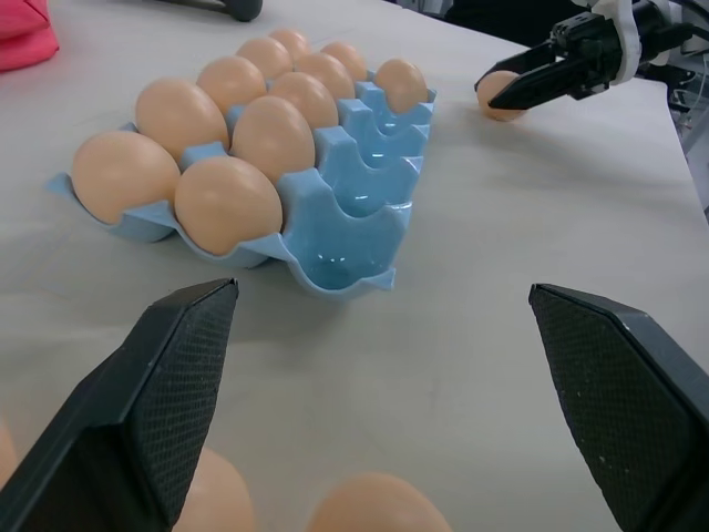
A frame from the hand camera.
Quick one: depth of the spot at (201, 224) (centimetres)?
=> 17.3
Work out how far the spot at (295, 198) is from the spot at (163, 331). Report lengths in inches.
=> 4.9
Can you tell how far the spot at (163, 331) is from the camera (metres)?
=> 0.069
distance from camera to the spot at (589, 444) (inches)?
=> 3.0
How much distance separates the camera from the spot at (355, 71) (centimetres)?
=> 32.4
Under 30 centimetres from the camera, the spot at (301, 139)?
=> Yes.
